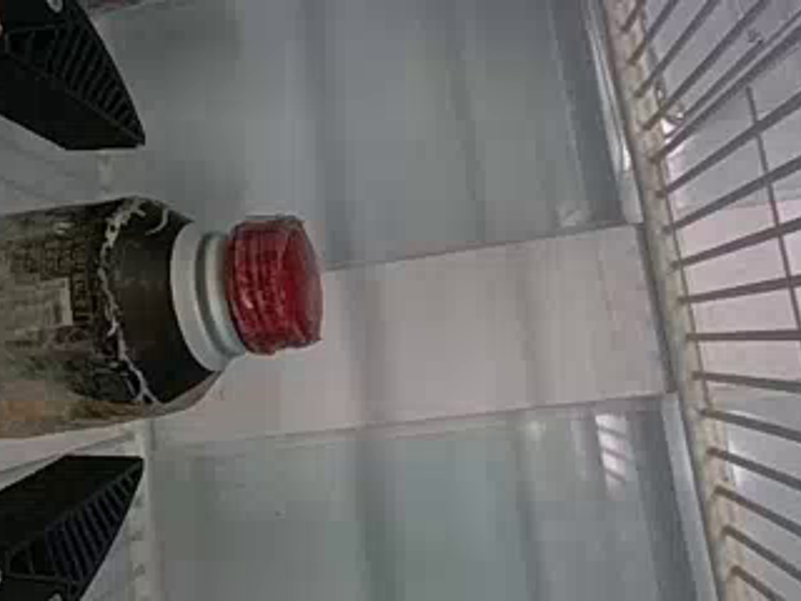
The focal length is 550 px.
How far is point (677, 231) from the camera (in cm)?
24.2
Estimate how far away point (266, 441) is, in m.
0.30
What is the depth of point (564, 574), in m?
0.27
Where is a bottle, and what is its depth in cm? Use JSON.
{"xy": [43, 321], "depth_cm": 13.7}
